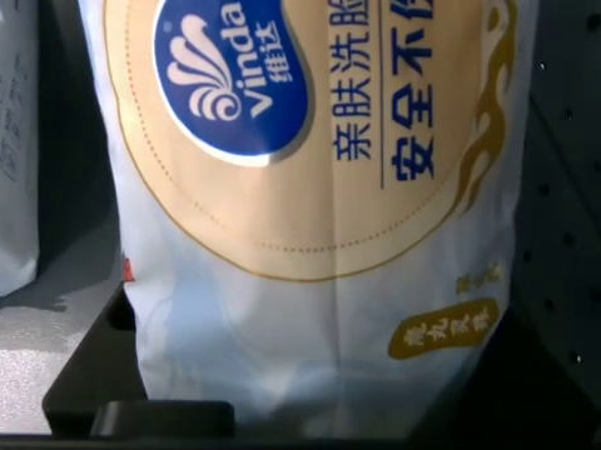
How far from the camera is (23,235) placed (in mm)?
147

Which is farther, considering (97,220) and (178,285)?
(97,220)

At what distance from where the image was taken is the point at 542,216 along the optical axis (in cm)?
20.1

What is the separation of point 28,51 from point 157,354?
0.497ft

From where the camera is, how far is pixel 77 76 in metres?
0.201

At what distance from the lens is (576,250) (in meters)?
0.190

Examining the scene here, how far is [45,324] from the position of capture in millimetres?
157

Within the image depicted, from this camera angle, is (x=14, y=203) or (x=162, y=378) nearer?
(x=162, y=378)

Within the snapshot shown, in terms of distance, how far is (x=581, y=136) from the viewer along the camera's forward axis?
18.4 cm

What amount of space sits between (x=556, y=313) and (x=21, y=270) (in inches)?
9.07

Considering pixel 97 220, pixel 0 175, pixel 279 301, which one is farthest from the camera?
pixel 97 220

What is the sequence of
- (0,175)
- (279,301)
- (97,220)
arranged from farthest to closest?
(97,220) > (0,175) > (279,301)

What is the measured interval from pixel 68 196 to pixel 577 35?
228 mm

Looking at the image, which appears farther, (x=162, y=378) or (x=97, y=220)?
(x=97, y=220)

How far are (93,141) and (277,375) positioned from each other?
166mm

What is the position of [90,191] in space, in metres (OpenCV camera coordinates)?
(-0.096, -0.015, 0.180)

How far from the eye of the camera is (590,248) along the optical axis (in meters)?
0.185

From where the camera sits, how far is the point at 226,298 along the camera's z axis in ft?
0.231

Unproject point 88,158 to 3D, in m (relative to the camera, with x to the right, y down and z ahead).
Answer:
(-0.101, -0.032, 0.186)

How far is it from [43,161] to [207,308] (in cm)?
15.8

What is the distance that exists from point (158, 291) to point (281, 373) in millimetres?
26

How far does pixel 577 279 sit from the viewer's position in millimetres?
190

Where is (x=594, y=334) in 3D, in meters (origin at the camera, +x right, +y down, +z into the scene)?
(0.122, 0.046, 0.187)
